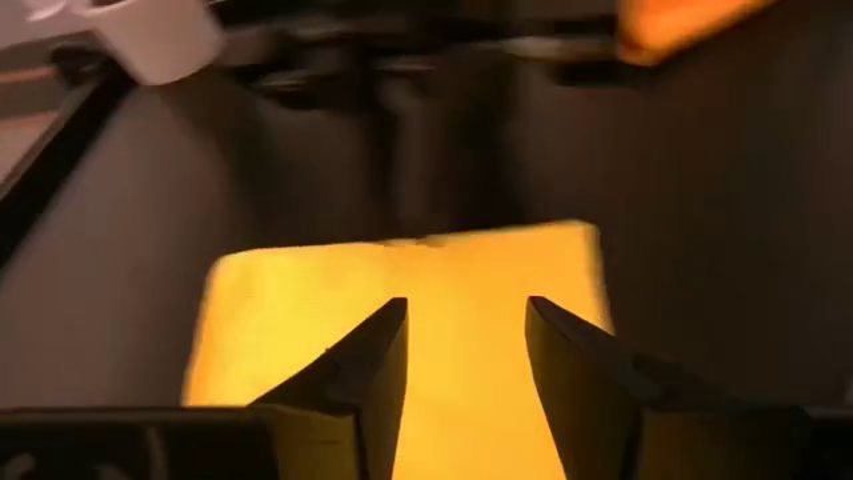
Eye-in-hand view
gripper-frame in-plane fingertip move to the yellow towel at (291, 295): left: 0.087m and down: 0.052m
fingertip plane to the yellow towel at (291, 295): 0.116m
